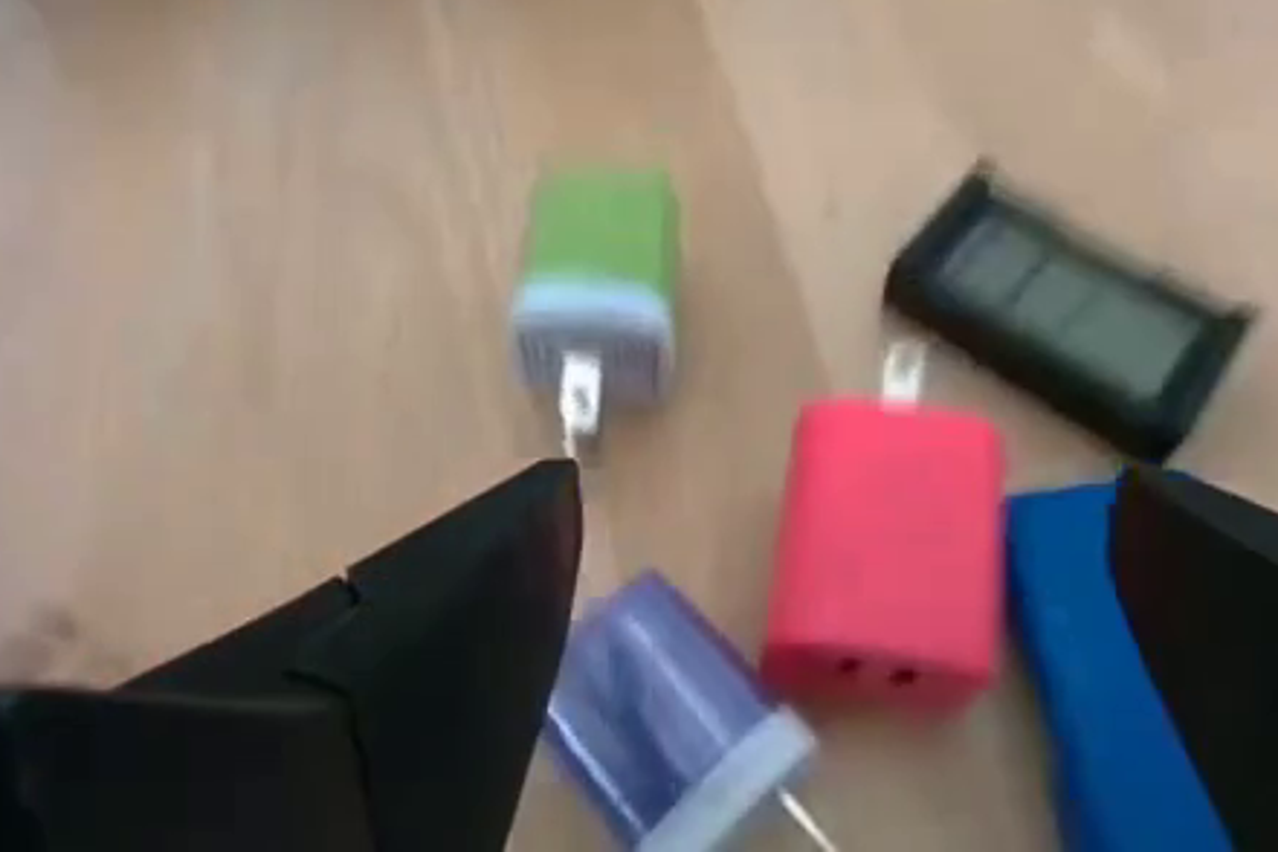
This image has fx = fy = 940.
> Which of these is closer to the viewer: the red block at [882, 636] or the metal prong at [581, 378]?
red block
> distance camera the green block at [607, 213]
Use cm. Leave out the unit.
16
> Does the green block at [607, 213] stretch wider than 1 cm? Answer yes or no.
Yes.
